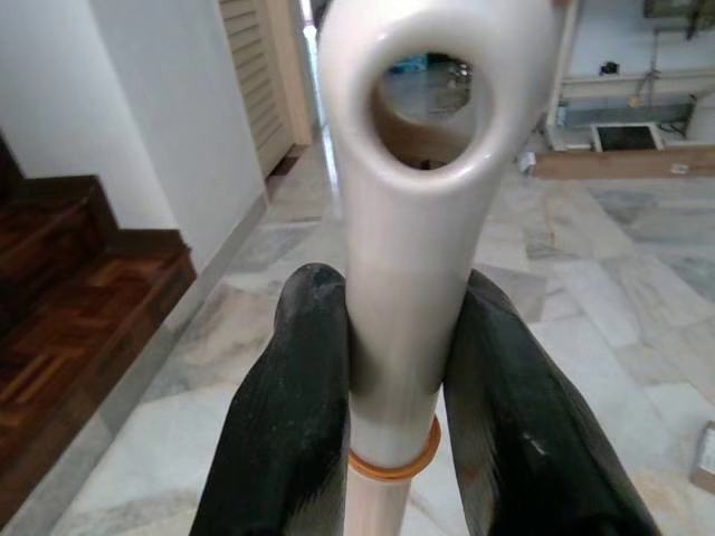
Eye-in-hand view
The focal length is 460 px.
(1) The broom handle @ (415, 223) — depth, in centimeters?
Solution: approx. 6.3 centimeters
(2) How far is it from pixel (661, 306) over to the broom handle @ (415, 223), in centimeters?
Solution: approx. 131.0 centimeters
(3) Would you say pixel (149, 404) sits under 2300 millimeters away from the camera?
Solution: yes
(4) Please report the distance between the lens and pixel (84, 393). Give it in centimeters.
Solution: approx. 92.2 centimeters
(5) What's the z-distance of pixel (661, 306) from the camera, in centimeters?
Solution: approx. 113.8 centimeters
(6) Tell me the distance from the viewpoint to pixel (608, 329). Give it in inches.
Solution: approx. 43.0 inches
